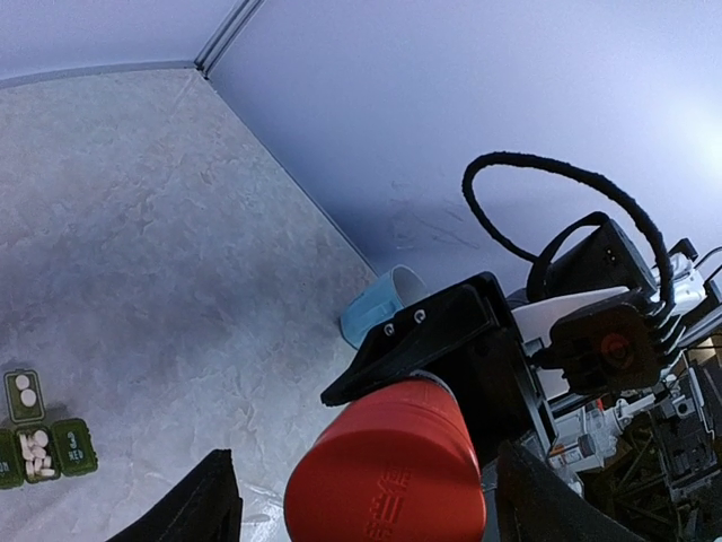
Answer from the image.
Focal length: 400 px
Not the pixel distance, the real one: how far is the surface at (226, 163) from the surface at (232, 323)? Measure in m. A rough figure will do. about 0.27 m
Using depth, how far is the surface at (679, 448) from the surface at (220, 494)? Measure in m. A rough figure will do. about 4.28 m
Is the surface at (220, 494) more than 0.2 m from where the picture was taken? no
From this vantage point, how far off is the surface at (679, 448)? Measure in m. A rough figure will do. about 2.65 m
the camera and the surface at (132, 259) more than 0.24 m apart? yes
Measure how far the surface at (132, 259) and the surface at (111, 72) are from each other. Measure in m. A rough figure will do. about 0.33 m
